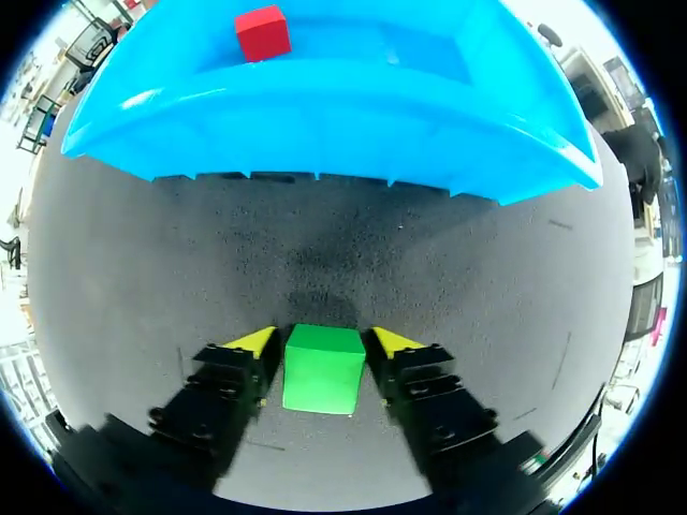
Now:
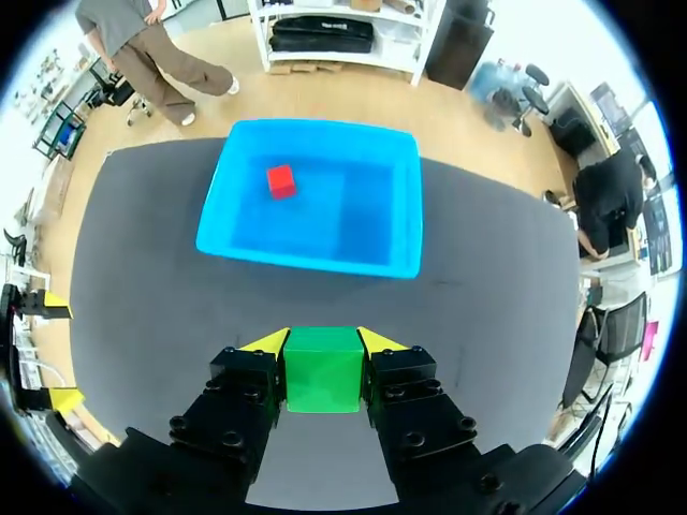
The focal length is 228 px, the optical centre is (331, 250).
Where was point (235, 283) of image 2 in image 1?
[158, 232]
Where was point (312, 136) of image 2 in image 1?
out of view
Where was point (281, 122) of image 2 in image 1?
out of view
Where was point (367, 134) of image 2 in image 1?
out of view
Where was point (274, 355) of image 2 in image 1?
on the gripper
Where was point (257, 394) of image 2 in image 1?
on the gripper
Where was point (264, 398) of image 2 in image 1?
on the gripper
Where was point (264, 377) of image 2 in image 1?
on the gripper
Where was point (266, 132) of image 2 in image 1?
out of view
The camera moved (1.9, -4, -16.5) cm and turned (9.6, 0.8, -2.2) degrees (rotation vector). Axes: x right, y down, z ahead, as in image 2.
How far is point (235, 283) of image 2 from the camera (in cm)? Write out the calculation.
Match in image 1: (158, 232)
Lens distortion: too large to triangulate
Depth ≈ 27.0 cm
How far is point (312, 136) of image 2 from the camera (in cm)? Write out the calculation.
Match in image 1: out of view, so can't triangulate
Depth ≈ 25.3 cm
